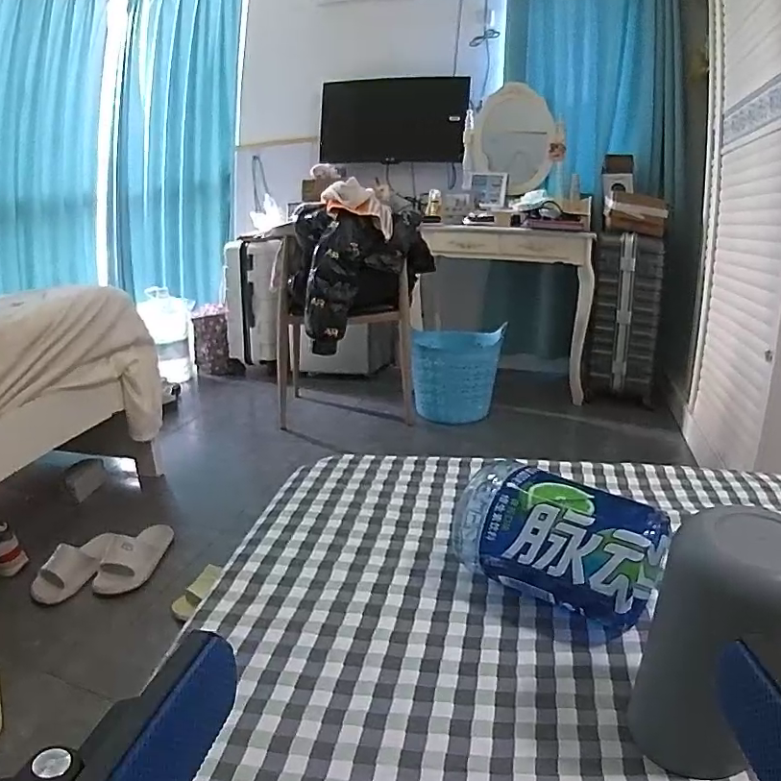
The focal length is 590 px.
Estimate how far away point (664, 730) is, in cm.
21.6
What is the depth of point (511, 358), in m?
2.754
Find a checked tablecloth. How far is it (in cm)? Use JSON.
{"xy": [421, 726], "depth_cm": 24.0}
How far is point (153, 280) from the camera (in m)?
3.026
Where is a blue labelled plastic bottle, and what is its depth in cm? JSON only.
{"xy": [560, 549], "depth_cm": 29.7}
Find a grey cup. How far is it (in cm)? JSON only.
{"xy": [731, 572], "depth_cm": 18.7}
